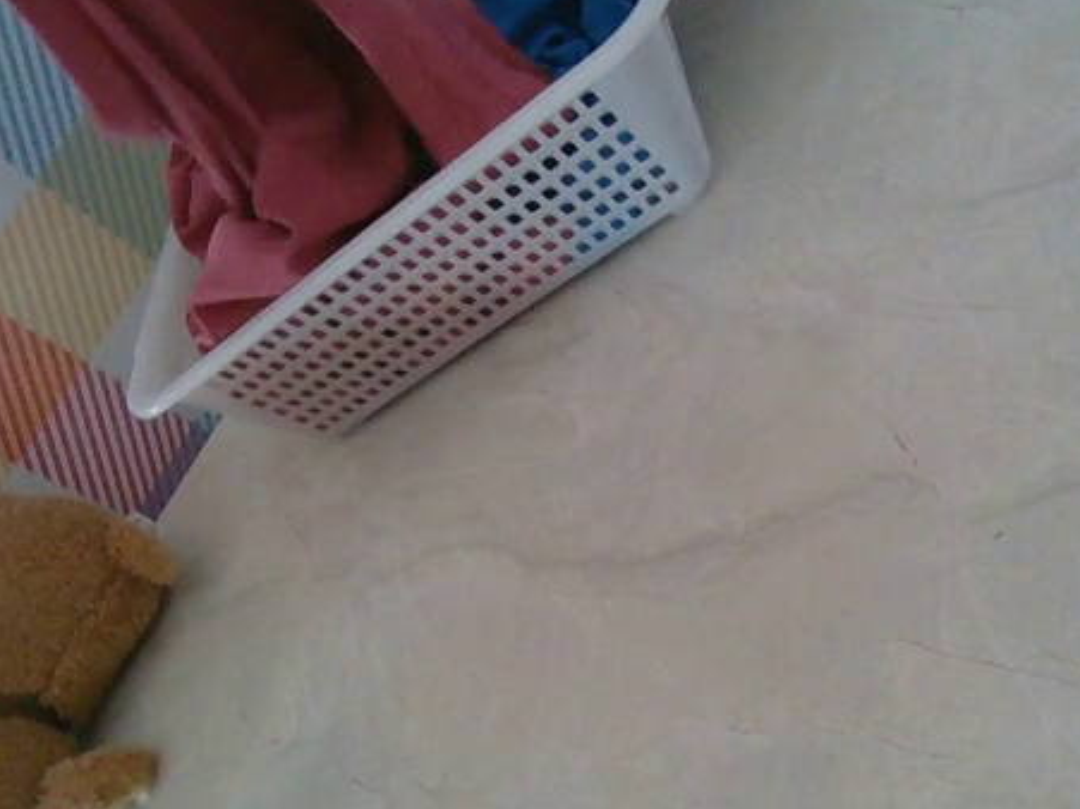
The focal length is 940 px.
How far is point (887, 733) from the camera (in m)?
0.29
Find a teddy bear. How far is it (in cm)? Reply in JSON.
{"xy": [22, 601], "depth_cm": 52.0}
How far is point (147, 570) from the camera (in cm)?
55.2
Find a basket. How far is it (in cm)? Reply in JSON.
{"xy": [604, 154], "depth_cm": 40.5}
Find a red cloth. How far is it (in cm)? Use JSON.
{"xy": [310, 87], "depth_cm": 42.4}
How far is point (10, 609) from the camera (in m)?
0.52
